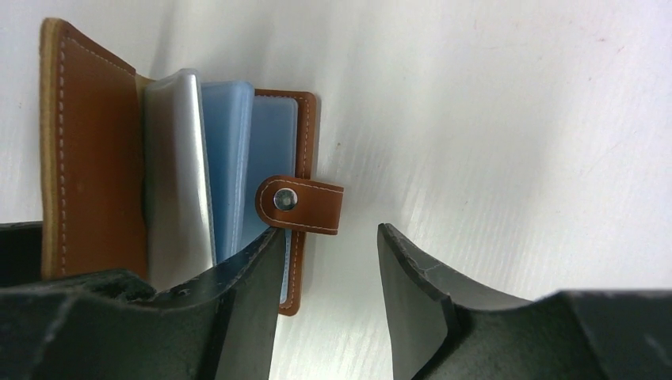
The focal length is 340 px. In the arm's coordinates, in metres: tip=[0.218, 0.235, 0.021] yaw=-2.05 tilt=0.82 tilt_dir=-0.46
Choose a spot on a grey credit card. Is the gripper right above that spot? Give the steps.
Grey credit card: pixel (178, 214)
Going straight down, the gripper lands at: (330, 229)
Error right in the picture: about -0.051 m
Error up in the picture: about 0.011 m
Picture right, in the arm's axes = (cos(yaw), sin(yaw)) = (cos(-2.05), sin(-2.05)) = (-0.461, -0.887)
Picture up, in the arm's axes = (-sin(yaw), cos(yaw)) = (0.887, -0.461)
Move = error right * picture right + error up * picture up = -0.051 * (-0.461, -0.887) + 0.011 * (0.887, -0.461) = (0.033, 0.040) m
Goal = tip + move = (0.218, 0.235) + (0.033, 0.040) = (0.251, 0.275) m
Length of the move = sqrt(0.033^2 + 0.040^2) = 0.052 m
Lined up (within 0.02 m)? 0.052 >= 0.02, so no
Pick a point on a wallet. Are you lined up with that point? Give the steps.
Wallet: pixel (178, 157)
Going straight down, the gripper lands at: (330, 229)
Error right in the picture: about -0.051 m
Error up in the picture: about 0.030 m
Picture right, in the arm's axes = (cos(yaw), sin(yaw)) = (cos(-2.05), sin(-2.05)) = (-0.461, -0.887)
Picture up, in the arm's axes = (-sin(yaw), cos(yaw)) = (0.887, -0.461)
Move = error right * picture right + error up * picture up = -0.051 * (-0.461, -0.887) + 0.030 * (0.887, -0.461) = (0.050, 0.031) m
Goal = tip + move = (0.218, 0.235) + (0.050, 0.031) = (0.268, 0.266) m
Length of the move = sqrt(0.050^2 + 0.031^2) = 0.059 m
Lined up (within 0.02 m)? 0.059 >= 0.02, so no
